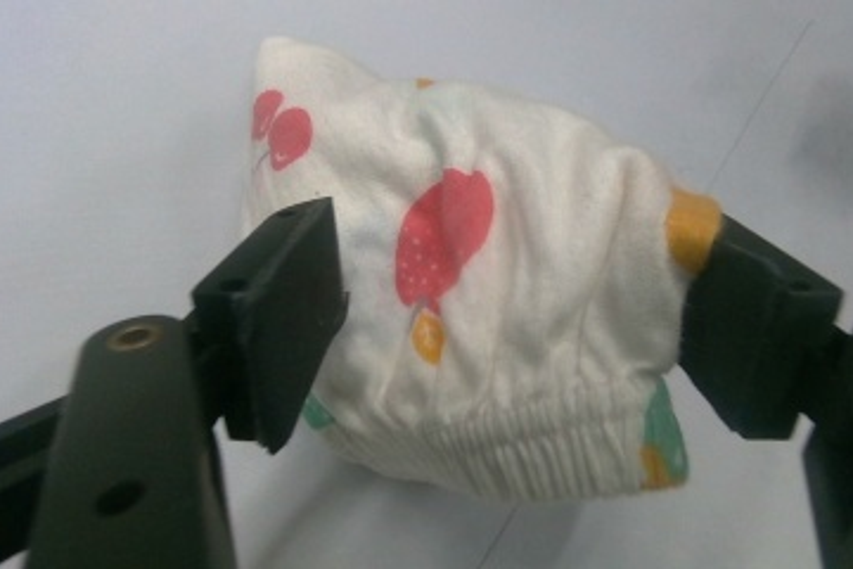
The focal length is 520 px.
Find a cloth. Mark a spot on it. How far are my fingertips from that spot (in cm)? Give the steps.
Where the fingertips would meet: at (480, 262), depth ≈ 10.8 cm
Cloth: at (489, 178), depth ≈ 10.1 cm
Ahead = object depth - fingertip depth = 10.1 - 10.8 = -0.7 cm
Right of the fingertips ≈ 0.2 cm
Down from the fingertips ≈ -1.6 cm
Straight-line distance = √(ahead² + right² + down²) = √((-0.7)² + 0.2² + (-1.6)²) = 1.8 cm
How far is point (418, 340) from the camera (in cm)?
9.9
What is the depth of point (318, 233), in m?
0.096
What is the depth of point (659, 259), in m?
0.091
